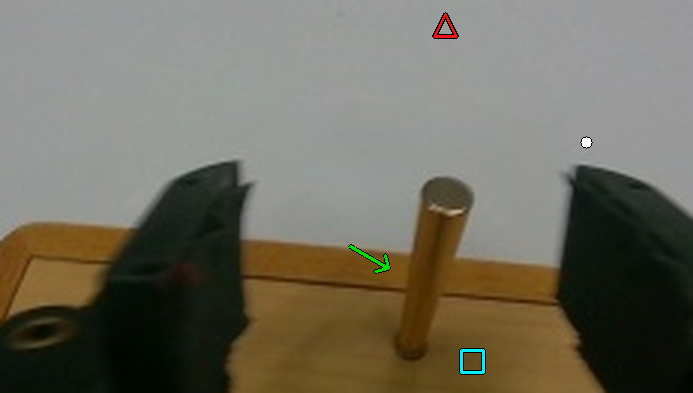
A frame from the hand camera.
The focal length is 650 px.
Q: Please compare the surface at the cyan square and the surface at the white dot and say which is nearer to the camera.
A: the surface at the cyan square
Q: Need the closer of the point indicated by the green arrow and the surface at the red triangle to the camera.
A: the point indicated by the green arrow
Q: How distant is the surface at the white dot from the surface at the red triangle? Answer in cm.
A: 6.3 cm
